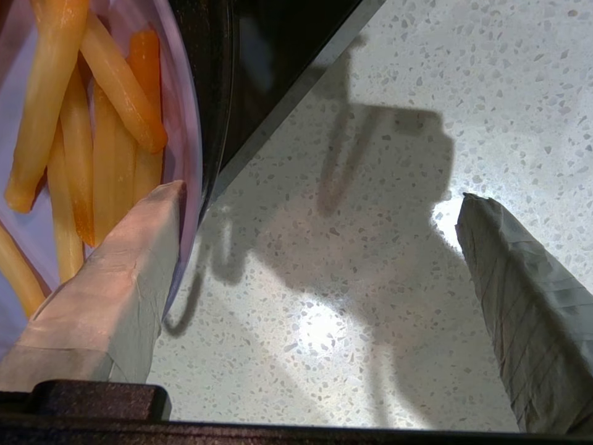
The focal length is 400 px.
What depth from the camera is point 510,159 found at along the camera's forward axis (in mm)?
179

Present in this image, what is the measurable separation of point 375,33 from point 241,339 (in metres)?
0.18

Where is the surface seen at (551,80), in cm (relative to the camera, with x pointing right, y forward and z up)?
(10.7, 16.8, 6.0)

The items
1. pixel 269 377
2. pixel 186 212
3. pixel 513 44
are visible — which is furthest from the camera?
pixel 269 377

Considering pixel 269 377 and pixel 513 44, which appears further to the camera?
pixel 269 377

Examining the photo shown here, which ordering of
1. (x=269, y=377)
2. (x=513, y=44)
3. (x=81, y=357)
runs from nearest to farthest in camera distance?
1. (x=81, y=357)
2. (x=513, y=44)
3. (x=269, y=377)

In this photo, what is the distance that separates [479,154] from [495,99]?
2.4cm

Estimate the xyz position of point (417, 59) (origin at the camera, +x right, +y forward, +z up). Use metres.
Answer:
(0.053, 0.176, 0.072)

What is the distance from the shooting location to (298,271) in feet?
0.72

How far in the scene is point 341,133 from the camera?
19.3 centimetres

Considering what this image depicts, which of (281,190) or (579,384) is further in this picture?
(281,190)

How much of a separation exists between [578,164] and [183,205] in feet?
0.55

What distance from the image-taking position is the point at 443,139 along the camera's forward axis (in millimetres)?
183

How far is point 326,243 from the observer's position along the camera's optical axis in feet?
0.69

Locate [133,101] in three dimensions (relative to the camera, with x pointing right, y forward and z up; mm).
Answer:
(-55, 131, 41)

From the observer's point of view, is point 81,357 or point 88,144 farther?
point 88,144

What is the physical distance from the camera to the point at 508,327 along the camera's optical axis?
0.09 metres

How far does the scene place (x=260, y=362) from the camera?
239 millimetres

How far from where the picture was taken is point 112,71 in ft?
0.43

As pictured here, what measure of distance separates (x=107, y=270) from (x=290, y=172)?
0.13 m

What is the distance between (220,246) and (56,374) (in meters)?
0.16

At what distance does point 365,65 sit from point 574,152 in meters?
0.10

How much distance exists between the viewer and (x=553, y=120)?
172mm
